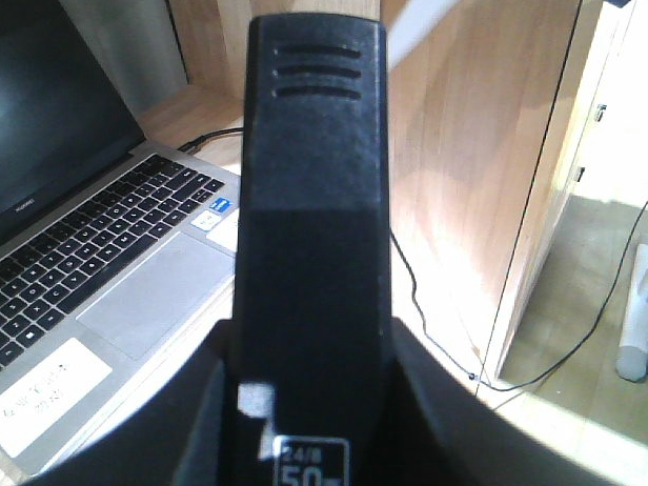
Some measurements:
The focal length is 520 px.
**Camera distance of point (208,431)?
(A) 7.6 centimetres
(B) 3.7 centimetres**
A

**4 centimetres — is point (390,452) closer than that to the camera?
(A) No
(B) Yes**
A

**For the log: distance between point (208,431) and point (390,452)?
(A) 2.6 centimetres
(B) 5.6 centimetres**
A

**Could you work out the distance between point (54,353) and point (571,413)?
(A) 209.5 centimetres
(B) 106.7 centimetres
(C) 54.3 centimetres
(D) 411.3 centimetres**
B

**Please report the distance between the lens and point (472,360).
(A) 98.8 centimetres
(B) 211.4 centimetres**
A

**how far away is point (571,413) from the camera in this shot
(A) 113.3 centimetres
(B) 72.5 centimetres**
A

